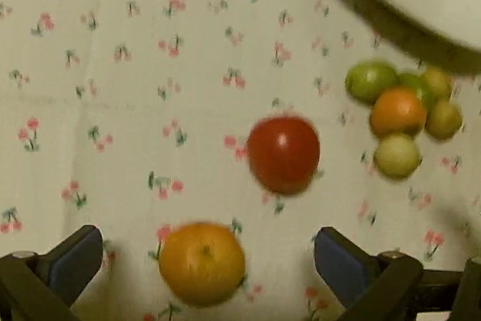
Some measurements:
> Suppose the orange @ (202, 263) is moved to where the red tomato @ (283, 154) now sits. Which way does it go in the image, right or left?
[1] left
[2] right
2
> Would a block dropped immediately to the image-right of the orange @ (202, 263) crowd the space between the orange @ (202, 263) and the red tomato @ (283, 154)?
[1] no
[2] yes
2
